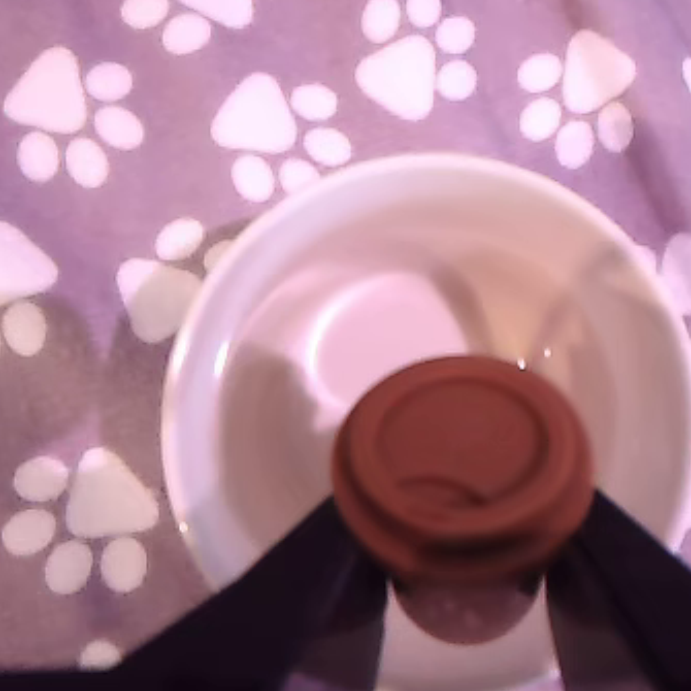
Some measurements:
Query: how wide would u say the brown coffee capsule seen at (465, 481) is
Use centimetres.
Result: 2.6
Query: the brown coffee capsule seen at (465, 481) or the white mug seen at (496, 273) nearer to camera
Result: brown coffee capsule
